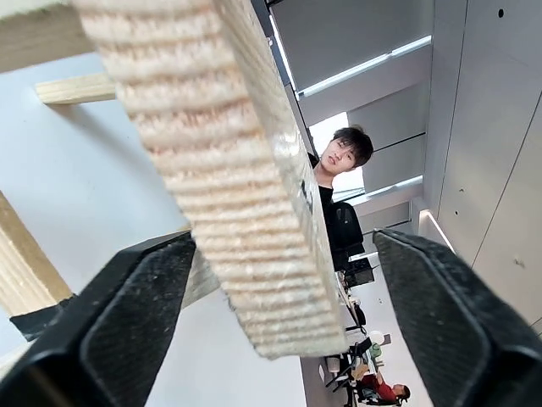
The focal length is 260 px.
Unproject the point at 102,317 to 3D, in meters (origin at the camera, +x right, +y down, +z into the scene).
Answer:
(-0.037, 0.021, 0.054)

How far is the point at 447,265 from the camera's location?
0.065 m

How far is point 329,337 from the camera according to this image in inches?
3.19

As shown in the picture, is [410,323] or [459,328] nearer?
[459,328]

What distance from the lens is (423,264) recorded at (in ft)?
0.224

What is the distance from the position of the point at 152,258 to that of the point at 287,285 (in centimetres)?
3.9

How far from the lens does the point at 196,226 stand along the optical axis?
0.066 metres

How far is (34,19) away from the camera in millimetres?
60

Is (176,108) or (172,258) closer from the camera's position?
(176,108)

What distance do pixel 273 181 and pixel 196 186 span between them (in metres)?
0.019

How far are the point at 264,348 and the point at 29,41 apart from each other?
11.0 cm

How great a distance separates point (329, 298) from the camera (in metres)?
0.076

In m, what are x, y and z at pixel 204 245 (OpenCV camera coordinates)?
(-0.019, 0.007, 0.068)

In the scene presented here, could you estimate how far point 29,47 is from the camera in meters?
0.068

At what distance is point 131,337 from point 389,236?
3.24 inches

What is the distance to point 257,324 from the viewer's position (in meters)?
0.078

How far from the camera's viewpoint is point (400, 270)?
8.2 centimetres

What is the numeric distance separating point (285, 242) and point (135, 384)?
0.049 metres

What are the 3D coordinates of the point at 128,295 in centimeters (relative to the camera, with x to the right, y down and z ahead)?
(-3.6, 1.8, 6.2)

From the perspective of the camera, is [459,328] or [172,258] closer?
[459,328]
